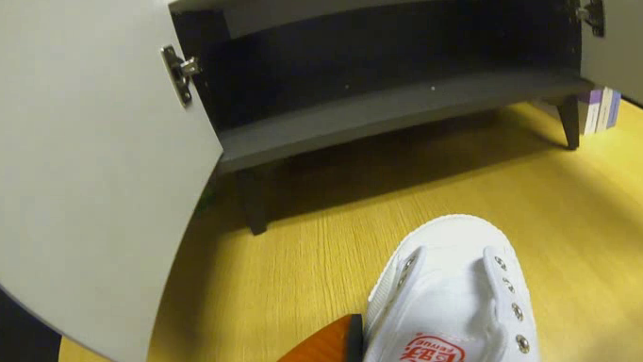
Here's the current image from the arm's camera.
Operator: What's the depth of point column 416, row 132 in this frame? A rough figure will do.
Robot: 47 centimetres
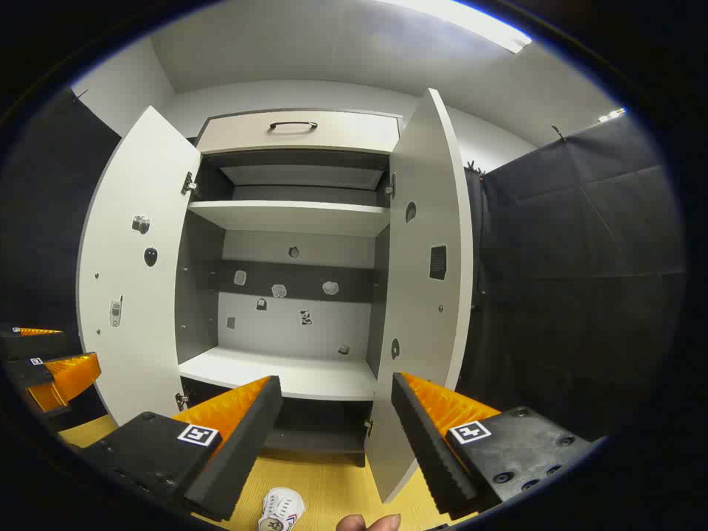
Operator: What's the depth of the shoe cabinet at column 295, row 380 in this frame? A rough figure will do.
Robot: 48 centimetres
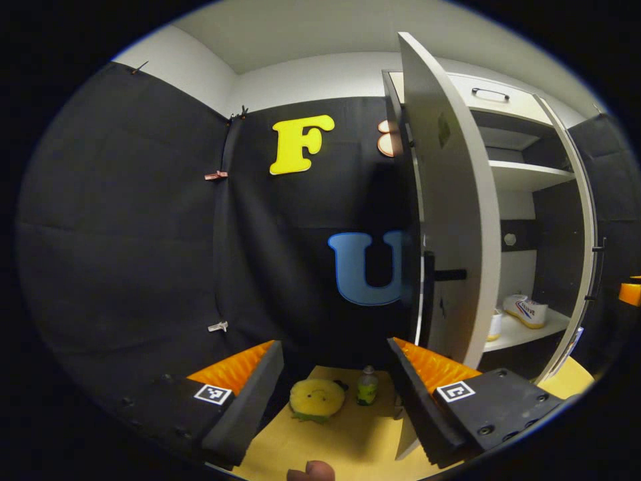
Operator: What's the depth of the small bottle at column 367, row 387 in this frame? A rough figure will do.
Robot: 48 centimetres
